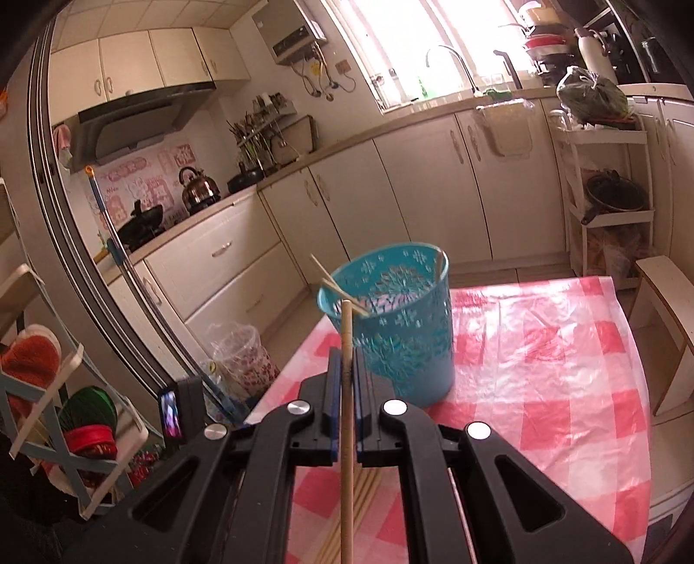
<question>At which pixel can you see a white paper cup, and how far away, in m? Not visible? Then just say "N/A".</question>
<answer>N/A</answer>
<question>distance camera the teal basket at x=403, y=347
Answer in m. Not visible? Then just say "N/A".</question>
<answer>~0.225 meters</answer>
<question>single long wooden stick visible?</question>
<answer>yes</answer>
